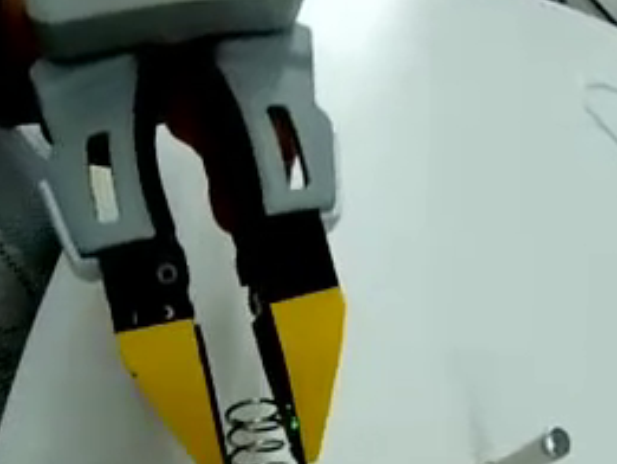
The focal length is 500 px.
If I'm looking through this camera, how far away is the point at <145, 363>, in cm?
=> Around 11.9 centimeters.
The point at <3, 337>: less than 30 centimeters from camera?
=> yes
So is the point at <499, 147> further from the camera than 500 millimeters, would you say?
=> no
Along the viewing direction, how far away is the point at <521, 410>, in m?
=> It's roughly 0.220 meters from the lens.
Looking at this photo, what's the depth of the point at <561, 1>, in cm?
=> 315.1 centimeters, roughly.
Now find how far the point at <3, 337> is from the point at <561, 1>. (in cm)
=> Around 403.9 centimeters, point to point.
